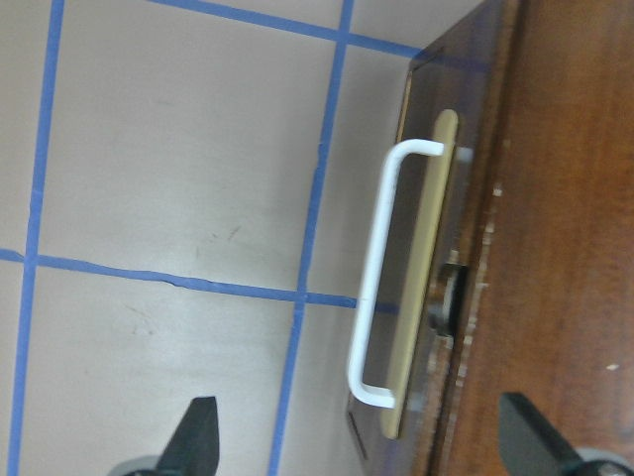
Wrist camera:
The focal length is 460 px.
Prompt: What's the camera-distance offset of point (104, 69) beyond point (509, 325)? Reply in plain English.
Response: Subtracting the depth of point (509, 325) from that of point (104, 69) gives 16 cm.

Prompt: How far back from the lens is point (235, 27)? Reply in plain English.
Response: The z-distance from the camera to point (235, 27) is 40 cm.

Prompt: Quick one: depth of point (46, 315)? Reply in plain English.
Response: The camera depth at point (46, 315) is 41 cm.

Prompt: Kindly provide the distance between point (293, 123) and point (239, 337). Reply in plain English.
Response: The distance of point (293, 123) from point (239, 337) is about 21 cm.

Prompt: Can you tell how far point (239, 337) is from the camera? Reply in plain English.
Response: Point (239, 337) lies at roughly 44 cm from the camera.

